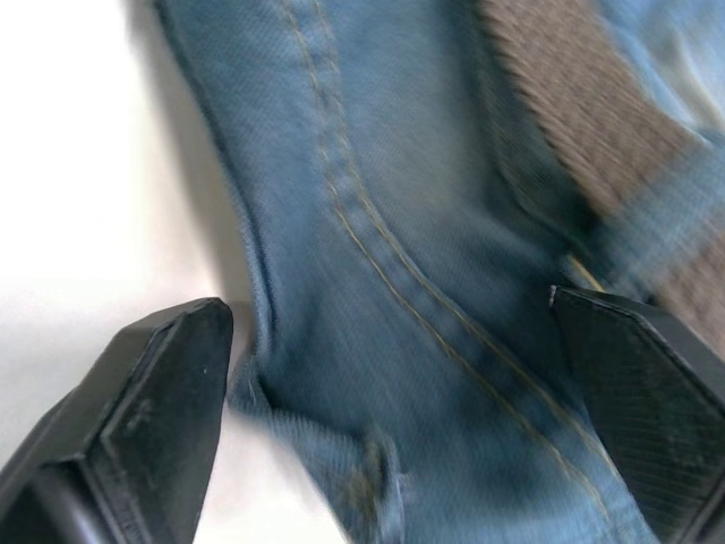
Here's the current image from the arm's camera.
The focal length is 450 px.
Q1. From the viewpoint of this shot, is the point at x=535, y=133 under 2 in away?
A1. No.

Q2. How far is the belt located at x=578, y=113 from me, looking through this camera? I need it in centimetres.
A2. Roughly 11.0 cm from the viewpoint.

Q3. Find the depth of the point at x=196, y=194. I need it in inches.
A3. Approximately 4.0 in.

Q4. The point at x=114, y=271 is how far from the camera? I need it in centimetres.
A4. 9.4 cm.

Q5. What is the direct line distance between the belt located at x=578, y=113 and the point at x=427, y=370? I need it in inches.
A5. approx 2.9 in

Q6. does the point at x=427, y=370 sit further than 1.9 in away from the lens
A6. Yes.

